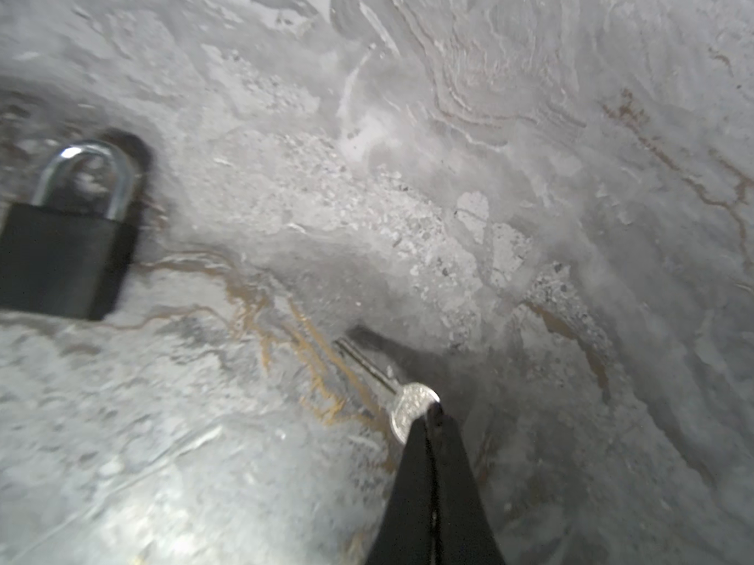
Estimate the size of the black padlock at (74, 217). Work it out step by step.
Actual size ≈ 5.3 cm
Edge pixels: (39, 313), (103, 141)
Size in the image = √((103 − 39)² + (313 − 141)²) = 184 px
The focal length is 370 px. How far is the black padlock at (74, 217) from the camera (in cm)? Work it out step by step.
Distance from the camera = focal length × actual size / size in the image = 370 × 5.3 / 184 = 10.7 cm
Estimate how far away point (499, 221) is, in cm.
12.9
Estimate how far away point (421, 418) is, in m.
0.09
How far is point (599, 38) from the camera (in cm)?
14.8
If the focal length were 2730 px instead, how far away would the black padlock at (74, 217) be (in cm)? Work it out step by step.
Distance from the camera = focal length × actual size / size in the image = 2730 × 5.3 / 184 = 78.6 cm
